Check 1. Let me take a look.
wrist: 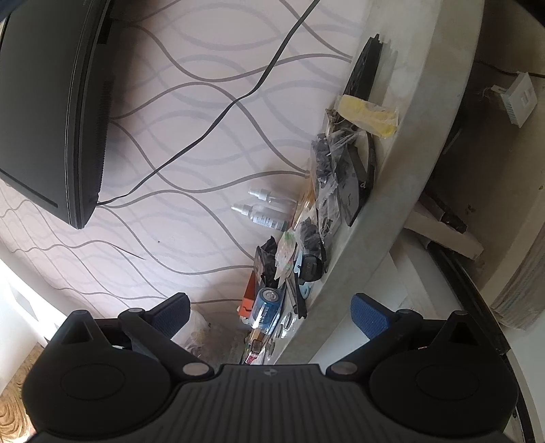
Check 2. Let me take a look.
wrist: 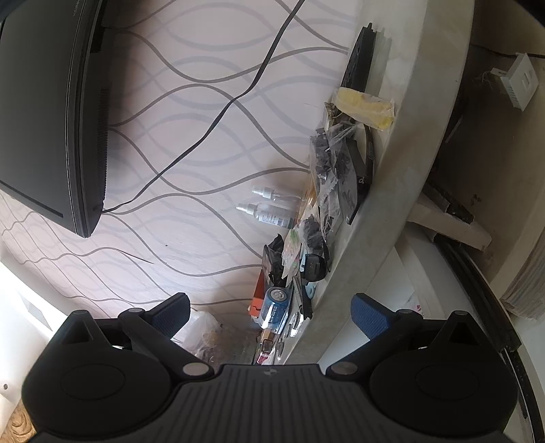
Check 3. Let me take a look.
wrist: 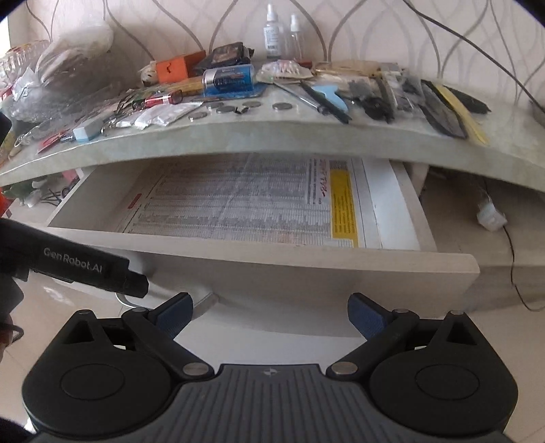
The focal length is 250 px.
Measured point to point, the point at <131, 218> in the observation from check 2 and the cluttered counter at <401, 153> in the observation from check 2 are seven hundred one millimetres apart.
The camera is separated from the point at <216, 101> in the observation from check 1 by four hundred sixty-six millimetres.
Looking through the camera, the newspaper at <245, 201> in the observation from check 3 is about three hundred eight millimetres away.
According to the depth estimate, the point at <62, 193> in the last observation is four hundred ten millimetres from the camera.
